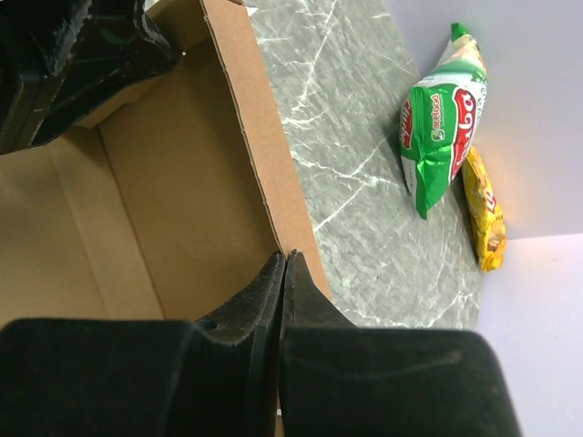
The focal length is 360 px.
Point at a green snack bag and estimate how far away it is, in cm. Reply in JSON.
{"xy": [442, 106], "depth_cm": 40.7}
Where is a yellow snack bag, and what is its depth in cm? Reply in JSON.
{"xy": [488, 227], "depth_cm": 60.9}
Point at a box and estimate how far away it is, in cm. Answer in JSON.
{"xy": [150, 213], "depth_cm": 20.3}
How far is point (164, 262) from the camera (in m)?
0.207
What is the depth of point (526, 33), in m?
0.510
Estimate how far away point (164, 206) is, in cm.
19.6
